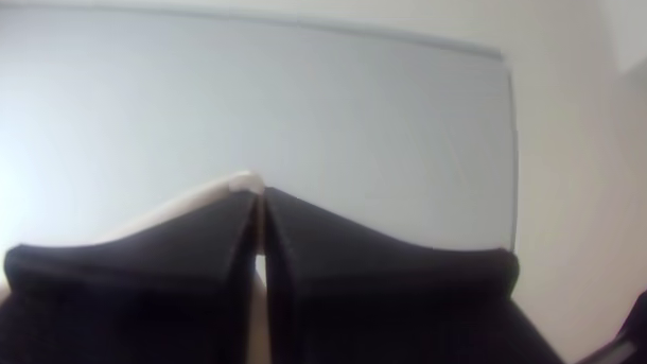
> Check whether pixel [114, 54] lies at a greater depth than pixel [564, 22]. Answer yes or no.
No.
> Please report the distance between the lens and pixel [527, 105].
899 millimetres.
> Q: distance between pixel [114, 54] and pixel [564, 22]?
1425 millimetres.
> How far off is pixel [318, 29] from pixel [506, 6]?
615 millimetres.
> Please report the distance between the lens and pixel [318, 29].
863 millimetres.
